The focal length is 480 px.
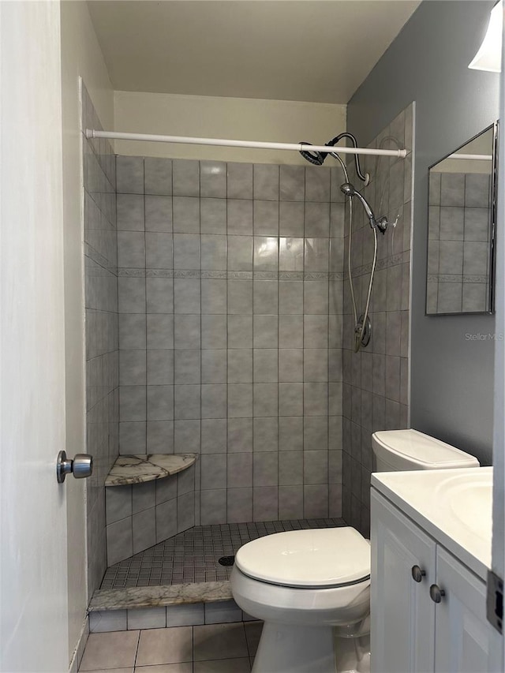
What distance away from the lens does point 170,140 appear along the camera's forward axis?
6.55ft

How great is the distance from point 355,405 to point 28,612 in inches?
87.9

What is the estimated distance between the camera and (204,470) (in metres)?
2.87

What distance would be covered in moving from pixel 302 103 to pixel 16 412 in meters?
2.80

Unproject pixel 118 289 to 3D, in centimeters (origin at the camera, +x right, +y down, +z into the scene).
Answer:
(-77, -27, 275)

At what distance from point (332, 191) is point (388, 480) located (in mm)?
2132

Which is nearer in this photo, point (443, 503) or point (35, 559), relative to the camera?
point (35, 559)

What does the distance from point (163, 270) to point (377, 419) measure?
145 cm

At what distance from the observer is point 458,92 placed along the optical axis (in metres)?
1.68

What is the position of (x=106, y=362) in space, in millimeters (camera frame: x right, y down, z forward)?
(-722, 129, 2381)

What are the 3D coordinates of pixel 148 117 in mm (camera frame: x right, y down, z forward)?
(-604, -1278, 2797)

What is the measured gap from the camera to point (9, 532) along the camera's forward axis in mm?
594

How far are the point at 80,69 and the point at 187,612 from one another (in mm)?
2241

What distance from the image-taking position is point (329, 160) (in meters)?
2.93

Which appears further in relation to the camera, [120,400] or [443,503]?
[120,400]

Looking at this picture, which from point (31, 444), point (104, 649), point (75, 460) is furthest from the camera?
point (104, 649)

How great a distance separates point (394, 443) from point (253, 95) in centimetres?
217

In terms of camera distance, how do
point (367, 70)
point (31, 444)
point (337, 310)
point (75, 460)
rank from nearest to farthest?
point (31, 444) < point (75, 460) < point (367, 70) < point (337, 310)

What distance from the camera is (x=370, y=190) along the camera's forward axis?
2.47m

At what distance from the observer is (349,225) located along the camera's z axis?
2701mm

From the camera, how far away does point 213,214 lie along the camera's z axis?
2.82 metres

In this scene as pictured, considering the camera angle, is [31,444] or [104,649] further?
[104,649]

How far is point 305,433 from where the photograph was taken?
296cm
